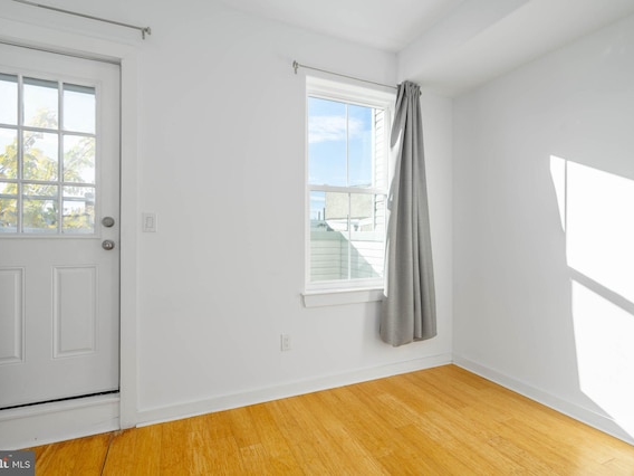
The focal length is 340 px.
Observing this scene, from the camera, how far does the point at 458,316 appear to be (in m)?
2.99

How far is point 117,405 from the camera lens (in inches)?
75.5

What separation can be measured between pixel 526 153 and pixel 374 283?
1444 millimetres

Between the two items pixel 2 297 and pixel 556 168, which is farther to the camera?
pixel 556 168

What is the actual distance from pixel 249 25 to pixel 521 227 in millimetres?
2335

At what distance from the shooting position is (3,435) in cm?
171

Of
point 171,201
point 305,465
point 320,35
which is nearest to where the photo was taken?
point 305,465

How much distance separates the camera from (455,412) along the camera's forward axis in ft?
7.00

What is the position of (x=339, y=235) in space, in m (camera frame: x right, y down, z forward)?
(0.18, -0.02, 2.66)

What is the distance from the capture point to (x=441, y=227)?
299 centimetres

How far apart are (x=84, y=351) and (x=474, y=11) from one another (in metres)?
3.05

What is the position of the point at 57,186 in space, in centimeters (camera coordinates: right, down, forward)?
(-143, -29, 186)

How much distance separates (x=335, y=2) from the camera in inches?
84.0

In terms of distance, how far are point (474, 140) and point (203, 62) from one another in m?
2.14

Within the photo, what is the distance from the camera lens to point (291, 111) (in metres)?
2.34

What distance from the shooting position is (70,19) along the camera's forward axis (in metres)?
1.79

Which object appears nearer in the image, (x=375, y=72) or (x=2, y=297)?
(x=2, y=297)

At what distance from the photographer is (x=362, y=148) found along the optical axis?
2770 mm

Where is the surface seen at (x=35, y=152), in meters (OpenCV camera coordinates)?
(-1.52, -0.46, 1.82)

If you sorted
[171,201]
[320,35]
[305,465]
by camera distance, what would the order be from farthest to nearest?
[320,35], [171,201], [305,465]

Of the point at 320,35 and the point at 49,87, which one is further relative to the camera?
the point at 320,35

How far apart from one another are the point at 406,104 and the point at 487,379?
2.24 m

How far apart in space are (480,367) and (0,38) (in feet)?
12.2
